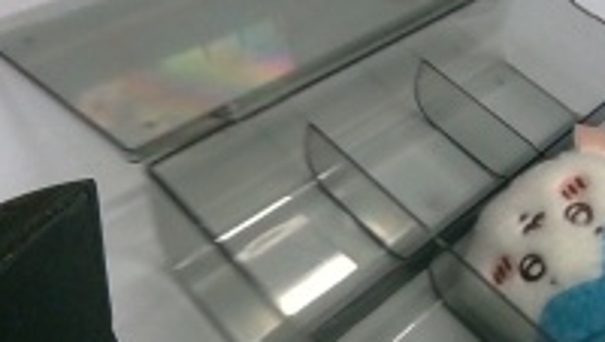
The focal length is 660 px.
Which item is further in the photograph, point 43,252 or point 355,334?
point 355,334

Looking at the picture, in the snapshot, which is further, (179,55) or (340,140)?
(179,55)

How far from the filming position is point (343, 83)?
227 mm

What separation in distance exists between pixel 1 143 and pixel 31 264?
18.2 centimetres

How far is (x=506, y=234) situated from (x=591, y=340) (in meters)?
0.039

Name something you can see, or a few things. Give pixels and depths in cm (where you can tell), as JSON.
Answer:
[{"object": "clear box", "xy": [391, 273]}, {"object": "plush toy", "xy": [573, 240], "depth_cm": 18.4}]

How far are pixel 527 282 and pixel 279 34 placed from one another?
0.518 feet

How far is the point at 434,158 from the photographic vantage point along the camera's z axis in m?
0.253

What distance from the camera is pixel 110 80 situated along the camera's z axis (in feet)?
0.862

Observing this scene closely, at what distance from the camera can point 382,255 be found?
214mm

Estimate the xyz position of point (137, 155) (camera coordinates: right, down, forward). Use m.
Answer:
(-0.045, -0.004, 0.188)

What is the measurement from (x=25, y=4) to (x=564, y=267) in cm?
23.8

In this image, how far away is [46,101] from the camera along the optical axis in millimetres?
256

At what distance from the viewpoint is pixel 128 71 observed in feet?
0.875

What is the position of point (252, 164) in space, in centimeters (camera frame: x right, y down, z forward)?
(-1.6, -0.2, 21.9)

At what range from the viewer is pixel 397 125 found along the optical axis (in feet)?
0.862

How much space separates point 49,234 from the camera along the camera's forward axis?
78 millimetres

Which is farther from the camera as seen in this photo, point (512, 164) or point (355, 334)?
point (512, 164)
